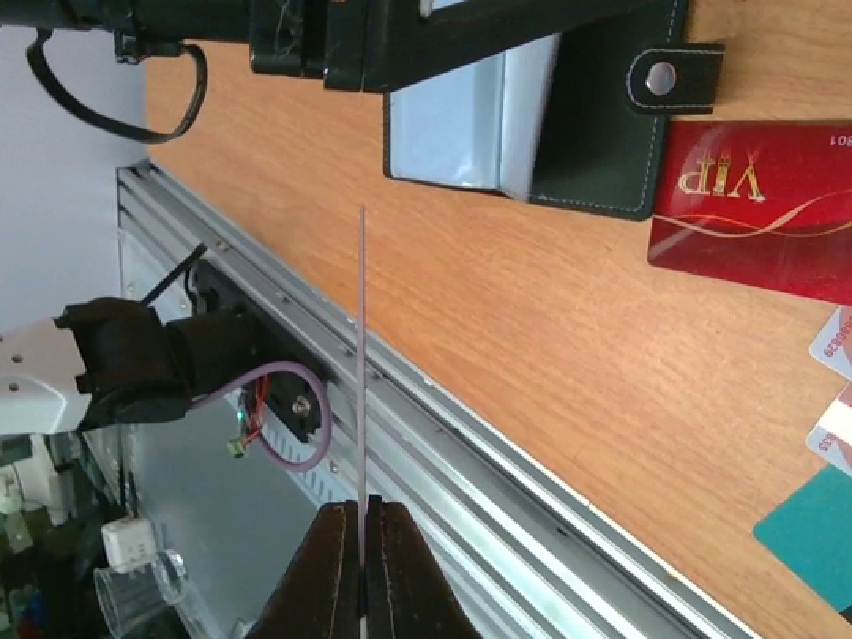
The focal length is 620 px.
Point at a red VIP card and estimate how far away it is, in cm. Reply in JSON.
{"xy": [761, 201], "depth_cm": 20.5}
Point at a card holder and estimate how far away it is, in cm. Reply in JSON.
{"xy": [589, 164], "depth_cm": 24.5}
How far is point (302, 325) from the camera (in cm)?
45.5
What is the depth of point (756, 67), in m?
0.200
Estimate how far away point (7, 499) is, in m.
1.301
